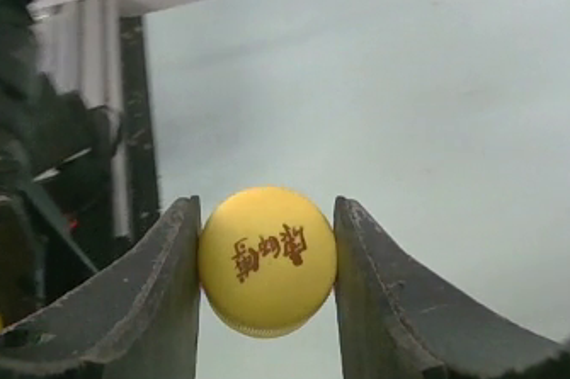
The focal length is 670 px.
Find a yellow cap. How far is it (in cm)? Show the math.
Position in the image: (264, 242)
Edge pixels: (267, 187), (267, 337)
Size in the image = 337 - 187 = 150 px
True size ~ 3.0 cm
Depth = focal length * true size / size in the image = 670 * 3.0 / 150 = 13.4 cm
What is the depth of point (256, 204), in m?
0.14
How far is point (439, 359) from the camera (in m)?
0.06
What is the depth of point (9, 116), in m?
0.30
